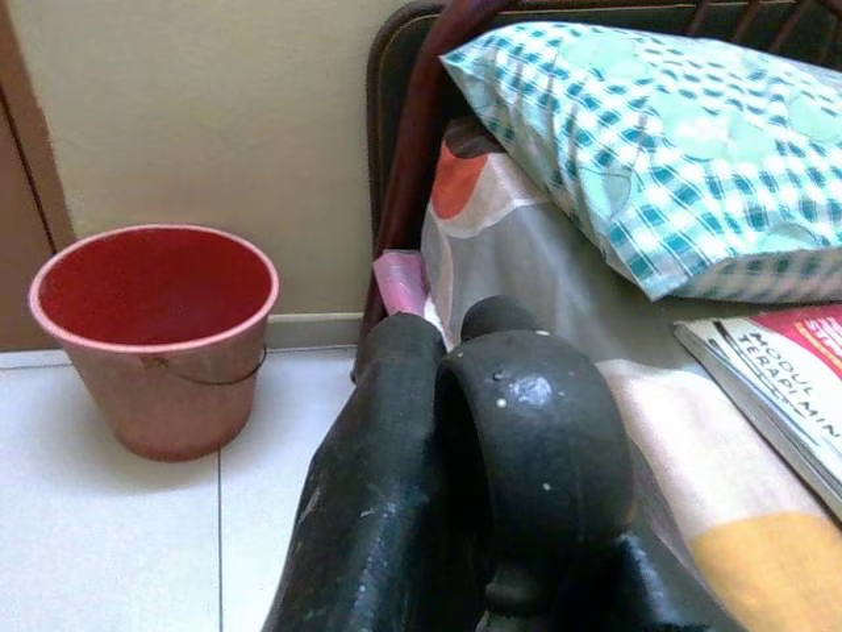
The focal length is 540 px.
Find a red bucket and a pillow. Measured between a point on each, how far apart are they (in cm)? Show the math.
Red bucket: pixel (155, 310), depth ≈ 85.4 cm
Pillow: pixel (688, 152), depth ≈ 38.2 cm
Offset across the image ≈ 62.7 cm
Depth offset = 85.4 - 38.2 = 47.2 cm
Total distance = √(offset across the image² + depth offset²) = √(62.7² + 47.2²) = 78.5 cm
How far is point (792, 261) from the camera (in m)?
0.389
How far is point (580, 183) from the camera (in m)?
0.412
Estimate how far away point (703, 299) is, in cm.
41.3
